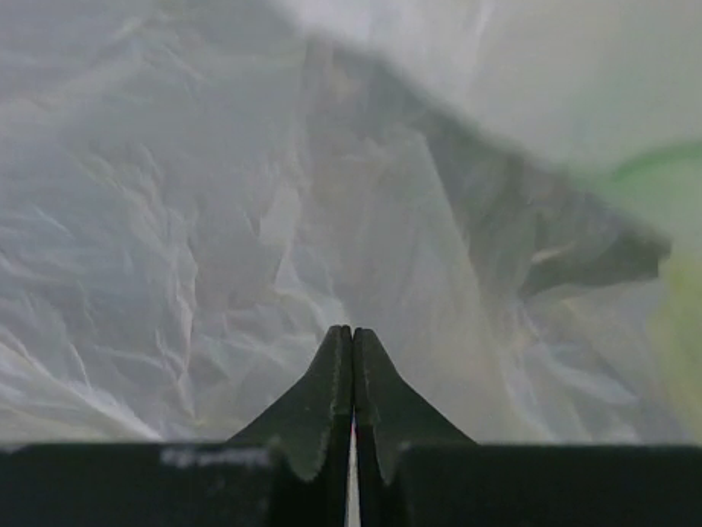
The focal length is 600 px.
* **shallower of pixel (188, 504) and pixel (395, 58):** pixel (188, 504)
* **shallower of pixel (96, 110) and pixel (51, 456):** pixel (51, 456)
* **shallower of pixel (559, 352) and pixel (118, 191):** pixel (559, 352)
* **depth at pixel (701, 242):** 0.197 meters
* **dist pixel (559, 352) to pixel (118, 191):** 0.204 meters
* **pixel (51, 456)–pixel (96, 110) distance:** 0.265 meters
